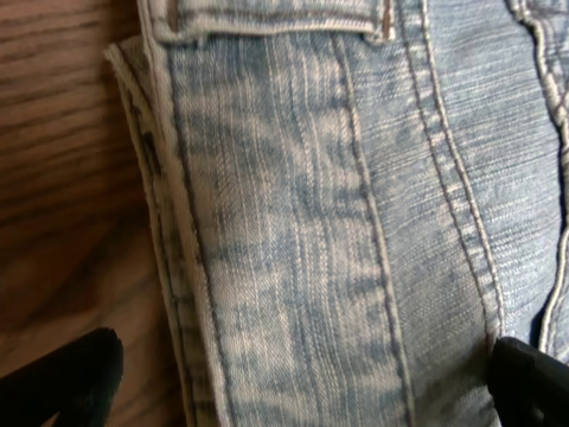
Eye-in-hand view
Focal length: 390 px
Estimate the distance from the camera to the point at x=440, y=26.
13.3 centimetres
Estimate the distance from the camera to the point at x=530, y=100.
15.0 centimetres
Estimate the distance from the camera to the point at x=165, y=392.
12.5 centimetres
Estimate the distance from the camera to the point at x=525, y=166.
15.1 centimetres
Estimate the distance from the camera to the point at x=402, y=29.
12.7 centimetres
Estimate the distance from the camera to the point at x=81, y=150.
10.9 centimetres
How far is the point at x=65, y=95 from me, looking through this camera?
10.5 centimetres
